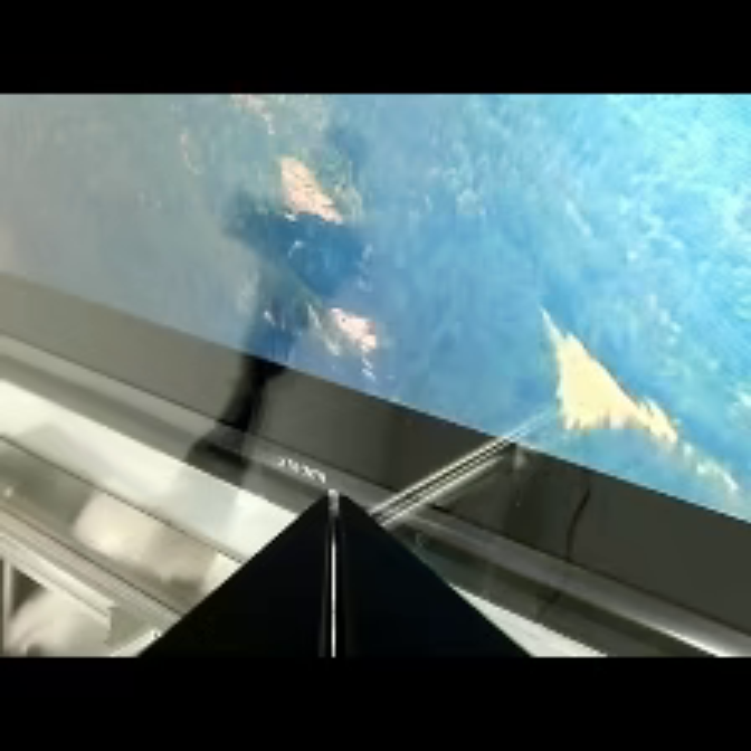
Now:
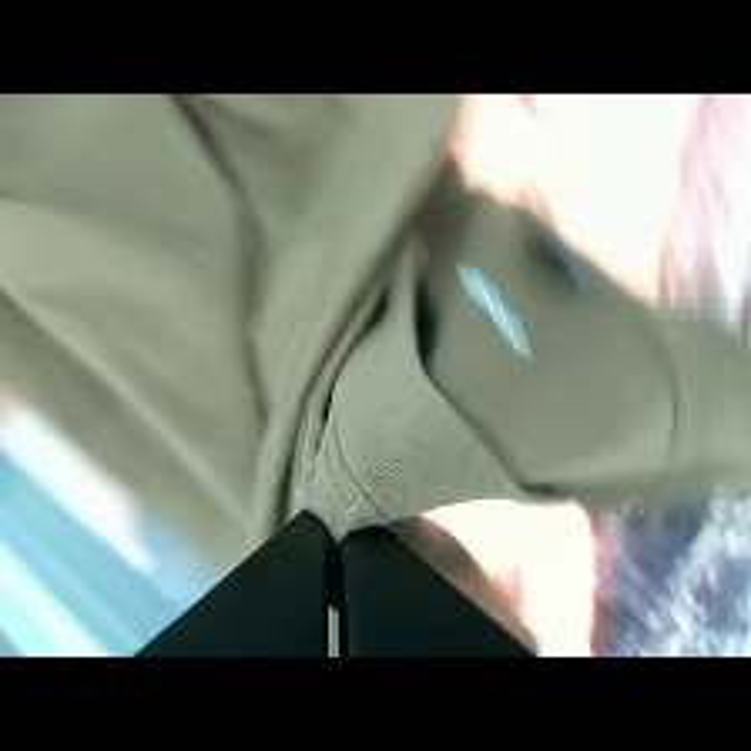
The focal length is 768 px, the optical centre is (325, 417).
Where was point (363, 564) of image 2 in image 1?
on the gripper
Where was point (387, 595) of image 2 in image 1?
on the gripper
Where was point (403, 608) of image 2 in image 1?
on the gripper
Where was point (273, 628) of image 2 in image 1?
on the gripper
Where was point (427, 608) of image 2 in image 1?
on the gripper
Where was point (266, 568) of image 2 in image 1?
on the gripper
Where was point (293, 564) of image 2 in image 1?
on the gripper
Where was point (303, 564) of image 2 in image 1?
on the gripper
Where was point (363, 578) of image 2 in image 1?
on the gripper
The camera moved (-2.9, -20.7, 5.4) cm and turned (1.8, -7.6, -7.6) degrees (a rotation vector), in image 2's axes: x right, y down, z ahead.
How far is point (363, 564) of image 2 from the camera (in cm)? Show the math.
In image 1: it moves with the camera, so can't triangulate
Depth by eye ≈ 13.0 cm
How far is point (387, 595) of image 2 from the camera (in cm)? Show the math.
In image 1: it moves with the camera, so can't triangulate
Depth by eye ≈ 11.8 cm
